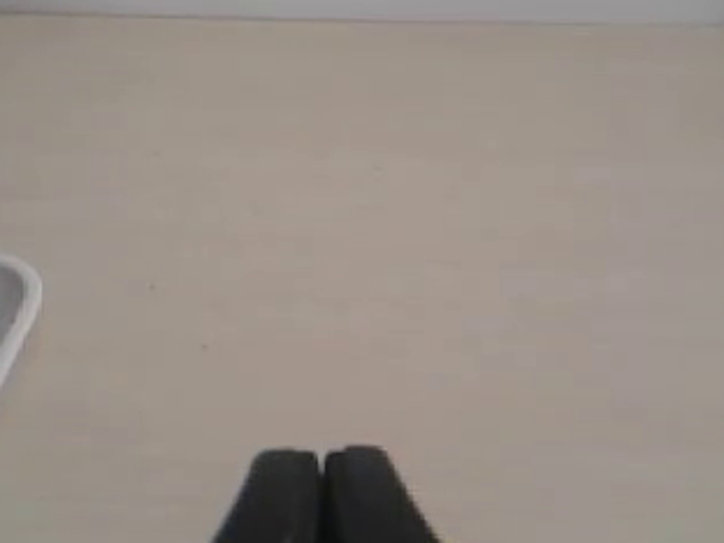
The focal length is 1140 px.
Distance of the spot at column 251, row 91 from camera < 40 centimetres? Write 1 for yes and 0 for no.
0
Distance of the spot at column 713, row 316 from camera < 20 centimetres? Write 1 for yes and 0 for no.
0
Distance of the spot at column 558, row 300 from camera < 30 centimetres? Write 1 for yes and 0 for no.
0
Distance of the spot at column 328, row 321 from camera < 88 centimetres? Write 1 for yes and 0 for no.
1
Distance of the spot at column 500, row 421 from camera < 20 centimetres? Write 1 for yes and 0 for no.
0
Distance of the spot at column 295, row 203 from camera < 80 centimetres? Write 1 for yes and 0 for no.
1
